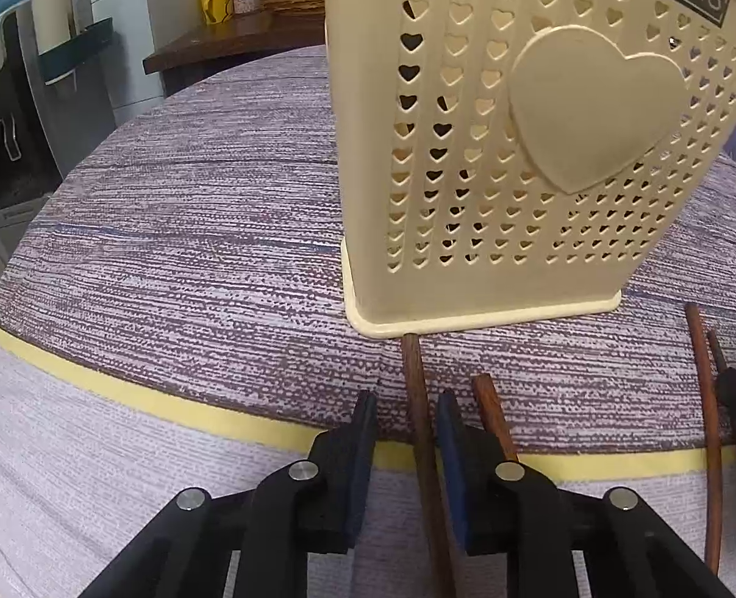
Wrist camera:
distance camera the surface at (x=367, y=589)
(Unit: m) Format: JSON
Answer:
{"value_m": 0.09}
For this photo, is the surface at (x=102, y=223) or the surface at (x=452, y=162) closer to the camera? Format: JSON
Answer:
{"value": "surface at (x=452, y=162)"}
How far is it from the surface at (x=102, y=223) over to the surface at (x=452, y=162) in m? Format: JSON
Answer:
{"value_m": 0.23}
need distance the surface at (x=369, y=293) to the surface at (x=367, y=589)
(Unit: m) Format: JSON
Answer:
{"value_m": 0.10}
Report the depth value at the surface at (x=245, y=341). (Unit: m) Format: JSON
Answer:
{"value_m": 0.15}
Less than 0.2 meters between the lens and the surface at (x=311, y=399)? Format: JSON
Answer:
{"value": true}
